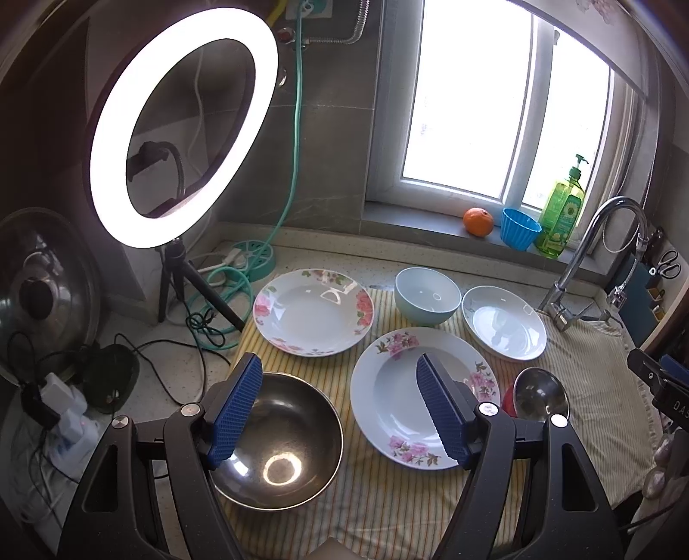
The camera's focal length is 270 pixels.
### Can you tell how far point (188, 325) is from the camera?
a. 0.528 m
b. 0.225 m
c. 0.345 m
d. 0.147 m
c. 0.345 m

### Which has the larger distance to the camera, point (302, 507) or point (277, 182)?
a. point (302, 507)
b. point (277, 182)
b. point (277, 182)

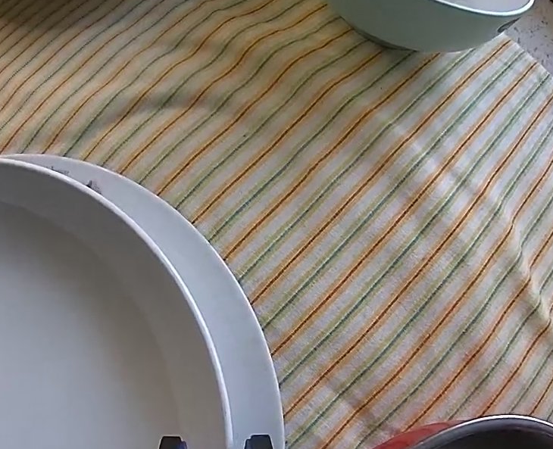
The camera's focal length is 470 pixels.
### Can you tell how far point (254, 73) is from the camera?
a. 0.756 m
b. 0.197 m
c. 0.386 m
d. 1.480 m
b. 0.197 m

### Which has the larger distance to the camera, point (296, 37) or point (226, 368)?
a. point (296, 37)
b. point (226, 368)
a. point (296, 37)

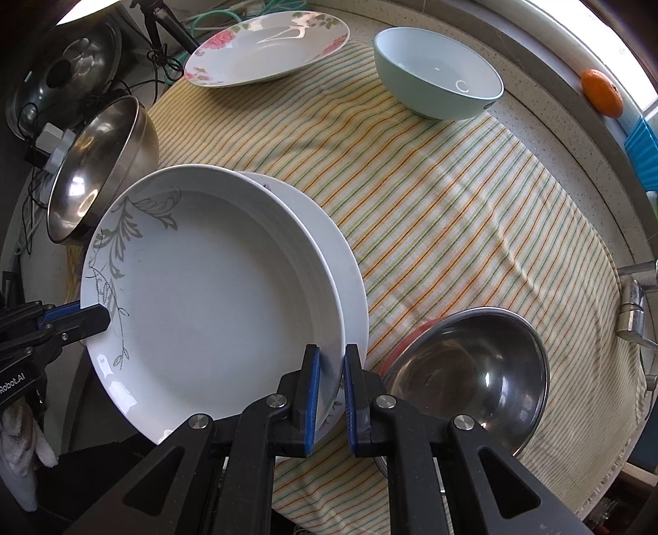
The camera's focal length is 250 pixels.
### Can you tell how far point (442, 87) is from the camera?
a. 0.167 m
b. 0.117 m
b. 0.117 m

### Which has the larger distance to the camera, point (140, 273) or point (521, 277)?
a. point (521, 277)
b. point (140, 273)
a. point (521, 277)

